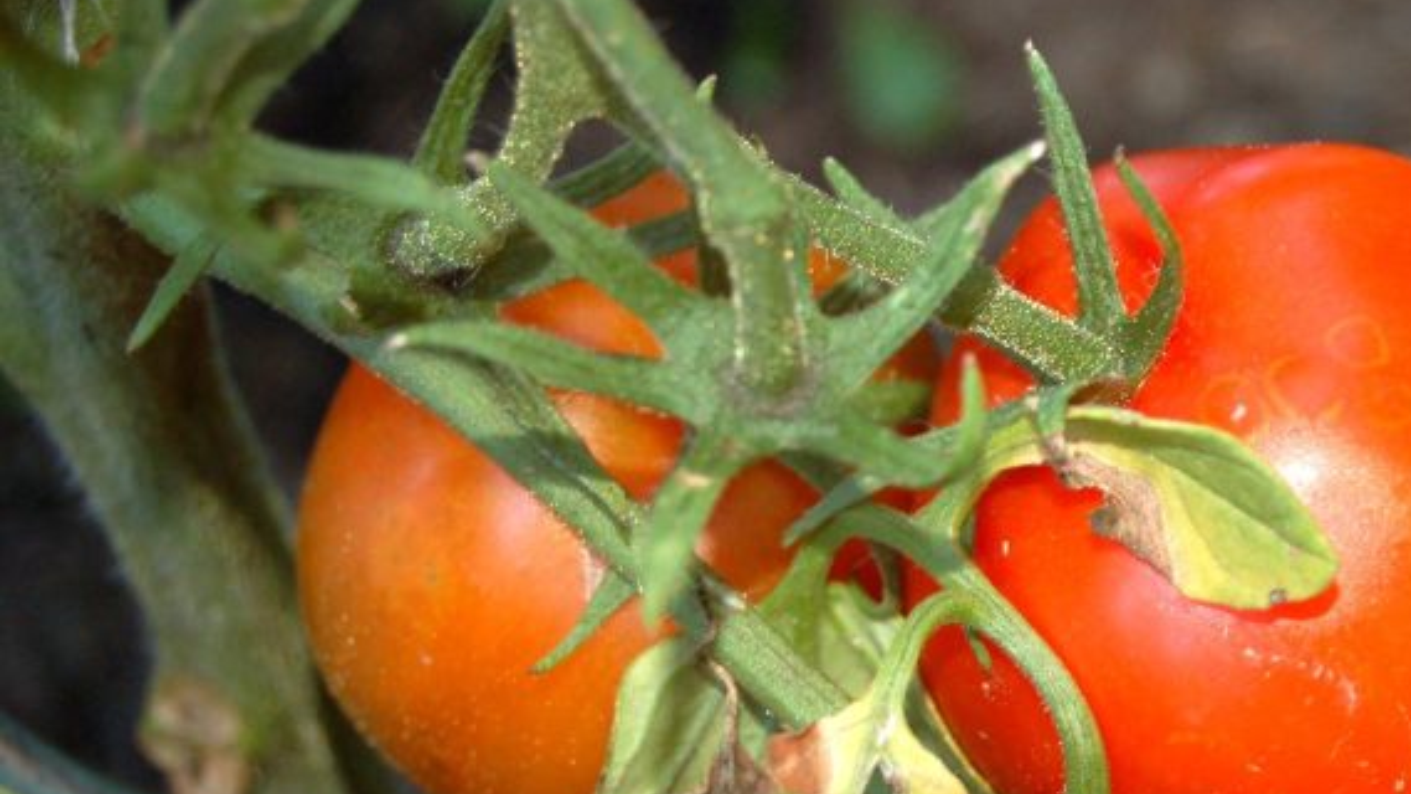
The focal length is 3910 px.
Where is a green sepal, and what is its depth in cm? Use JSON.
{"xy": [556, 363], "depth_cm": 29.6}
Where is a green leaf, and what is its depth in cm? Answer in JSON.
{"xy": [1198, 509], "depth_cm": 32.3}
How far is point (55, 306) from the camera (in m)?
0.358
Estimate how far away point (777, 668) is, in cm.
32.7
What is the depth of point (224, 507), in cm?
39.0
